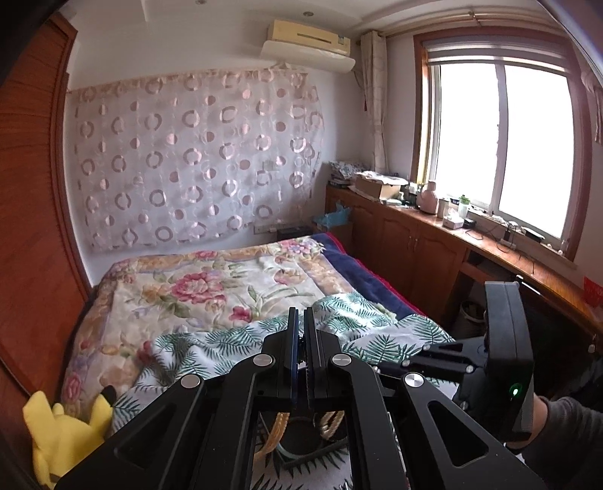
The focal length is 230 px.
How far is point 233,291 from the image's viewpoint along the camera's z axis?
3.344ft

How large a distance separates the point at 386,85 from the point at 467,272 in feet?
5.837

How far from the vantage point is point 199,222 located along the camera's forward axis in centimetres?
185.3

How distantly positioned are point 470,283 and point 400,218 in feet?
2.320

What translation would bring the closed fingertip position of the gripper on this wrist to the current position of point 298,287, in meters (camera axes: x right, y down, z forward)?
(-0.012, 0.108, 0.943)

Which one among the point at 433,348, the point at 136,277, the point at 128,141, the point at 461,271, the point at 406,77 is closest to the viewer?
the point at 433,348

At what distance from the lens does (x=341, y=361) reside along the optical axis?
0.078 meters

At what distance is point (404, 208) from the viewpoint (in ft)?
5.200

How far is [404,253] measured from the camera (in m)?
1.533

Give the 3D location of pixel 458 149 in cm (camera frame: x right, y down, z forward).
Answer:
(125.7, -86.0, 139.8)

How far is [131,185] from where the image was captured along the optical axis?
1.436 meters

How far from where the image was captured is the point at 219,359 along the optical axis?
62.9cm

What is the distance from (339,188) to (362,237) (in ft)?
1.764

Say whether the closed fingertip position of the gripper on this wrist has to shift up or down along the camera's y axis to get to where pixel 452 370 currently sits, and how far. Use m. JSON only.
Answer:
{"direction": "down", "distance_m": 0.065}

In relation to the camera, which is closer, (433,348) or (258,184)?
(433,348)

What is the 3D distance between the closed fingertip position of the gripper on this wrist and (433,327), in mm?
460

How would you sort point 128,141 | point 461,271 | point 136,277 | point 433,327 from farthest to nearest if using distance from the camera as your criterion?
1. point 128,141
2. point 461,271
3. point 136,277
4. point 433,327

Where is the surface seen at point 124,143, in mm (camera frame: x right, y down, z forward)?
(-1386, -886, 1260)

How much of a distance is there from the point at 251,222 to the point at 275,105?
1.092 m

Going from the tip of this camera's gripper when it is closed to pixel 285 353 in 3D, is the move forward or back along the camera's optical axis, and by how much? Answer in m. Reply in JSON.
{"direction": "back", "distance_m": 0.045}

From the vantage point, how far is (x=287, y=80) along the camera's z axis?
5.254 ft

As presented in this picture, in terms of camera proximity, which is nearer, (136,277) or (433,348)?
(433,348)

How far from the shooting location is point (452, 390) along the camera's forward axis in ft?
0.996

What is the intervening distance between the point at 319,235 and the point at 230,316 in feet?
3.052

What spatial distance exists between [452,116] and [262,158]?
1684mm

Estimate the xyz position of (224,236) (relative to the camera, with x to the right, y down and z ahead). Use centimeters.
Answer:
(-69.0, -18.2, 201.4)

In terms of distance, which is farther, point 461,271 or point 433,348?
point 461,271
